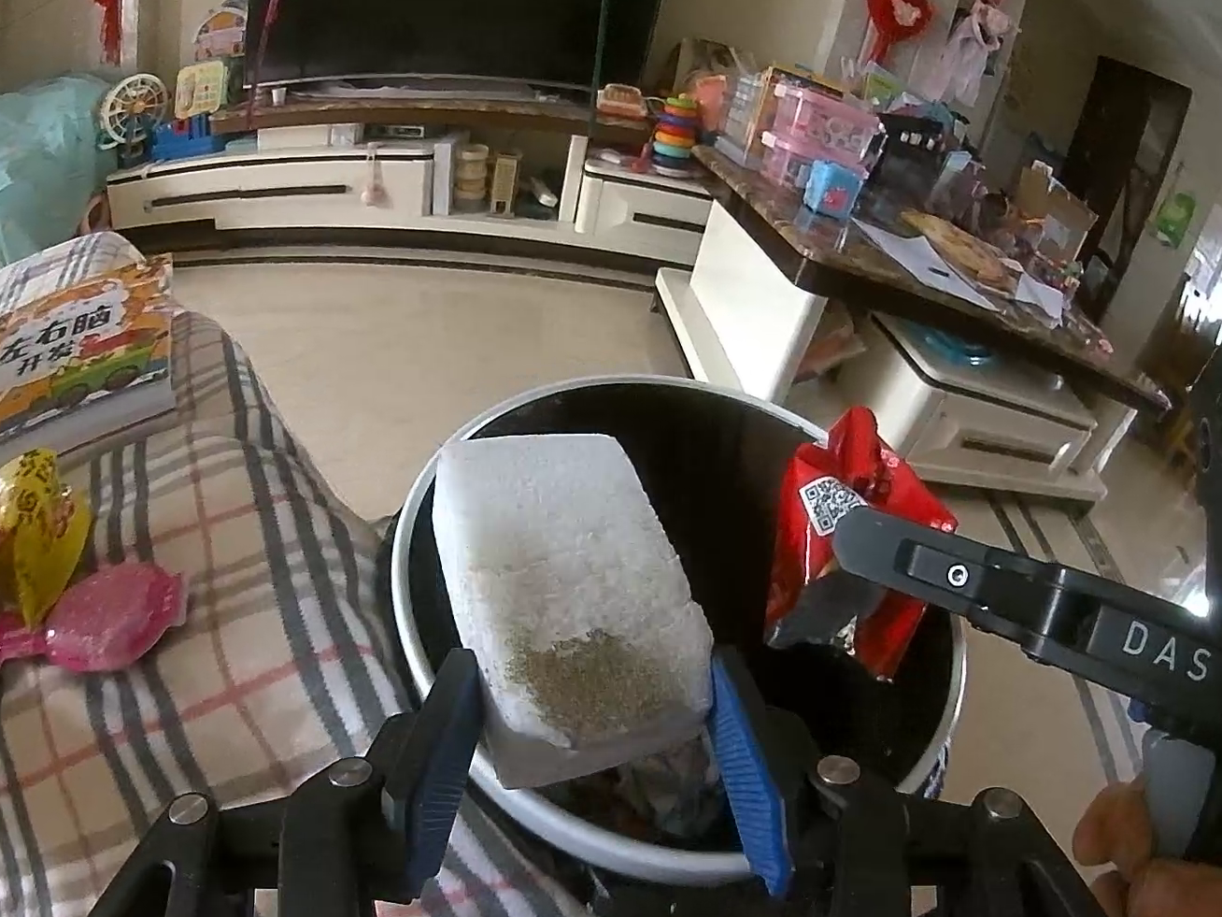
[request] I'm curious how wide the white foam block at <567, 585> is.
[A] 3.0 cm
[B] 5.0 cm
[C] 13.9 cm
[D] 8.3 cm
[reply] [B] 5.0 cm
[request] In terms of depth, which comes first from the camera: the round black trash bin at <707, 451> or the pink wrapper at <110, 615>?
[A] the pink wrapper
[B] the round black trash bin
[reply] [A] the pink wrapper
